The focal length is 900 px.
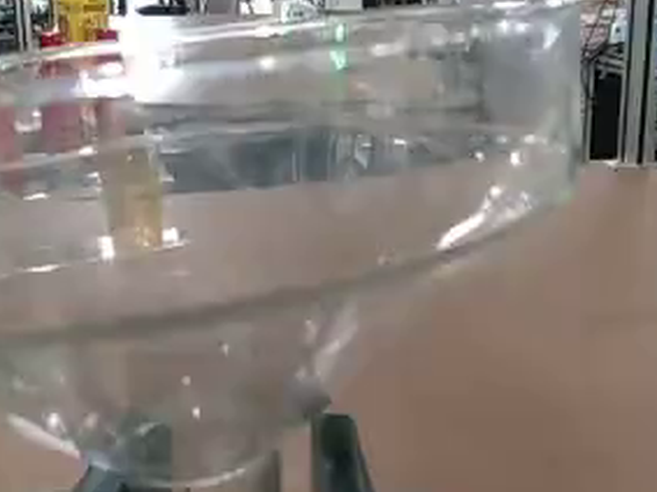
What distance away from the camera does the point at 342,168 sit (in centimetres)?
11.9

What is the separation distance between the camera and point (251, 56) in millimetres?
116

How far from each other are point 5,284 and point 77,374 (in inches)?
0.58

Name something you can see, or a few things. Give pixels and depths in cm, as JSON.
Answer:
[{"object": "funnel", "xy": [119, 221], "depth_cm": 11.3}]

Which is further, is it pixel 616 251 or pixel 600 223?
pixel 600 223

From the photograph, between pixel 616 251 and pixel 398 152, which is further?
pixel 616 251

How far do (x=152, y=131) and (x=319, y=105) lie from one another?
0.02m

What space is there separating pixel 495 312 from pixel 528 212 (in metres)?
0.83

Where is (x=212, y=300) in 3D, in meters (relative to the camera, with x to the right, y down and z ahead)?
(-0.015, 0.007, 0.114)

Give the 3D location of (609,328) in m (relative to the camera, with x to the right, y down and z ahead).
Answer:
(0.274, 0.079, 0.906)

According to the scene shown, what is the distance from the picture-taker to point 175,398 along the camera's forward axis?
0.12 metres

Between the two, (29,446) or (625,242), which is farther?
(625,242)

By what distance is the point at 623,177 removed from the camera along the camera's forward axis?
1.42m

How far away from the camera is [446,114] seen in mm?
125

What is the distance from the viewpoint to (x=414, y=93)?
12.3 cm

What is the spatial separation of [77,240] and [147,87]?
21mm

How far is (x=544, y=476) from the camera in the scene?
671 mm

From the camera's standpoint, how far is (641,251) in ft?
3.62
